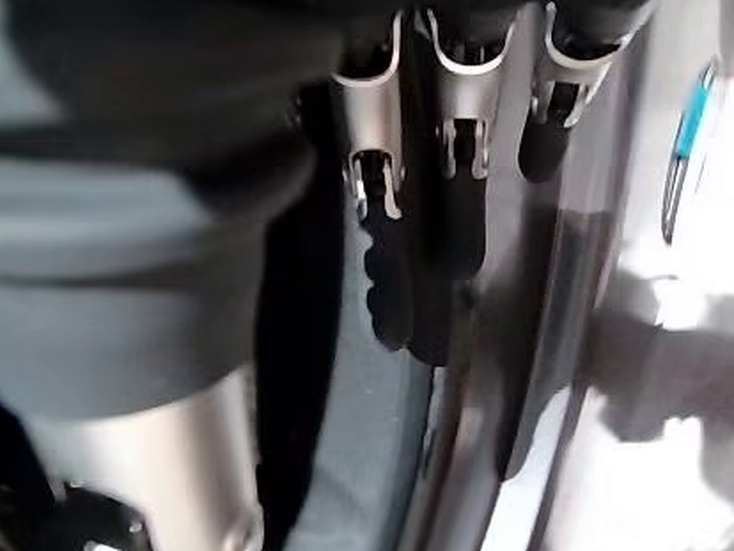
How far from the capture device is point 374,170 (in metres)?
0.131

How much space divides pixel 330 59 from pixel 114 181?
0.089 ft

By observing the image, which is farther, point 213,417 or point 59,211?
point 213,417

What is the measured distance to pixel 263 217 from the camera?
0.070 metres

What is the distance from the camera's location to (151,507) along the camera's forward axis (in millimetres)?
81

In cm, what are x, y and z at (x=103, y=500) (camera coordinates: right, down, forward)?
(-3.8, 3.2, 7.9)

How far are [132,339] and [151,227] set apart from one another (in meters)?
0.016

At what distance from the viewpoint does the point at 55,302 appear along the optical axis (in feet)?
0.213

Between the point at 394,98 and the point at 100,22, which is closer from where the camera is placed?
the point at 100,22

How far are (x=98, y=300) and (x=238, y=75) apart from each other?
0.030 metres

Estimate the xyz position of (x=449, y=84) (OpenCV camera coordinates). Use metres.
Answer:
(0.018, -0.042, 0.128)

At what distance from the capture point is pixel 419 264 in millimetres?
147

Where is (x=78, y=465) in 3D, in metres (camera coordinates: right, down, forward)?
(-0.040, 0.026, 0.077)

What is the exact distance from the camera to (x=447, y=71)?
0.126 meters

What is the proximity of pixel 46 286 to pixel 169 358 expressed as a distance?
0.016m

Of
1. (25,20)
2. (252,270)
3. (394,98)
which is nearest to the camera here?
(25,20)

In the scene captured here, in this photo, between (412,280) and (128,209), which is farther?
(412,280)

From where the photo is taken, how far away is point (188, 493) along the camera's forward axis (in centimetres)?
8.3

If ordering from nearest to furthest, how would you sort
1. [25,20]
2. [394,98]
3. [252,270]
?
[25,20] < [252,270] < [394,98]

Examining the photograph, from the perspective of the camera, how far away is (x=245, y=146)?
0.211ft

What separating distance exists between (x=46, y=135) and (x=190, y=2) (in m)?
0.018

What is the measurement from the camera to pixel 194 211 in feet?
0.208

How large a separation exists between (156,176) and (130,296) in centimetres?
1.5
